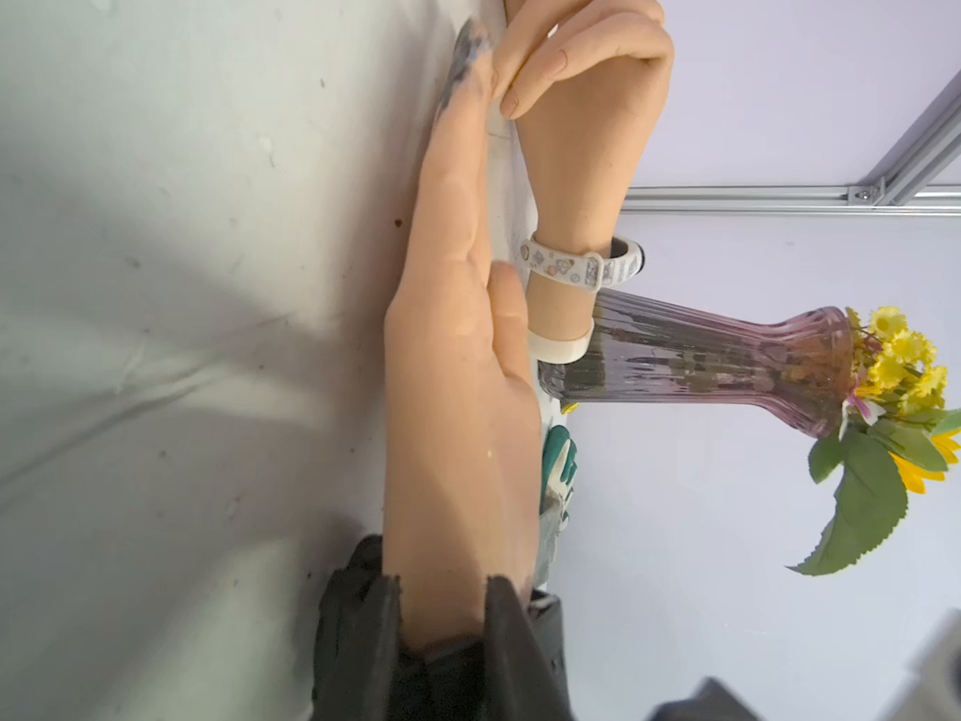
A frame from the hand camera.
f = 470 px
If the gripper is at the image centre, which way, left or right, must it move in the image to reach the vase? right
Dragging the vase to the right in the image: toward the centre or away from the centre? away from the centre
